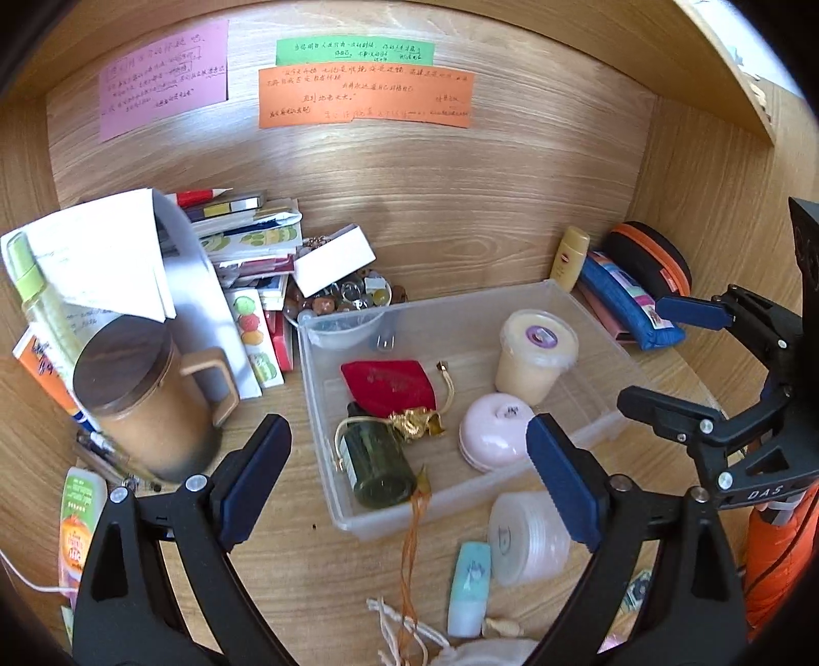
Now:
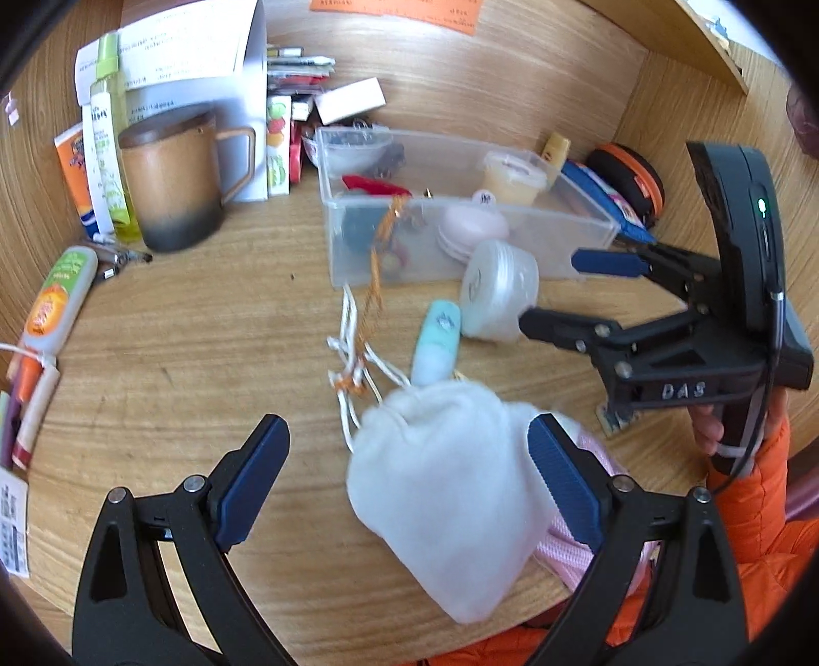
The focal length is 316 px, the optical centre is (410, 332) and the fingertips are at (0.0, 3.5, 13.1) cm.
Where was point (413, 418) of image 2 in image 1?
out of view
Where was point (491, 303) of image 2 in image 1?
[524, 569]
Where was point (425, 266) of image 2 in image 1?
[449, 490]
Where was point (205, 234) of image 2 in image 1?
[208, 458]
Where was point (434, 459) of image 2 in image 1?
out of view
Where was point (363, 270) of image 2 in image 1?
[386, 526]
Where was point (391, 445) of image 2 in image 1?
out of view
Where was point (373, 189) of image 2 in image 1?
[379, 389]
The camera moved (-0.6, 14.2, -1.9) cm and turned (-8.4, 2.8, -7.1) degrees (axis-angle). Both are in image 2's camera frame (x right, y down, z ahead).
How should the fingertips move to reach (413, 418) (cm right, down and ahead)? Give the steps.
Same point in image 1: out of view, so can't triangulate
Estimated depth ≈ 12.4 cm
Right of the camera = (x - centre x) * depth / focal length = (413 - 410) * 12.4 / 316 = 0.1 cm
Down from the camera = (y - centre y) * depth / focal length = (418 - 332) * 12.4 / 316 = 3.4 cm
From the fingertips = (right, down, depth) - fingertips = (0.1, 3.4, 12.4) - (0.0, 3.5, 13.1) = (0.1, -0.1, -0.7) cm
Would the fingertips close on that exact spot? yes
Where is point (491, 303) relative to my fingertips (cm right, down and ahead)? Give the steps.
Same point in image 1: (524, 569)
Lens distortion: too large to triangulate
Estimated depth ≈ 17.6 cm
Right of the camera = (x - centre x) * depth / focal length = (491 - 410) * 17.6 / 316 = 4.5 cm
Down from the camera = (y - centre y) * depth / focal length = (303 - 332) * 17.6 / 316 = -1.6 cm
From the fingertips = (right, down, depth) - fingertips = (4.5, -1.6, 17.6) - (0.0, 3.5, 13.1) = (4.5, -5.1, 4.5) cm
Would the fingertips close on that exact spot? no
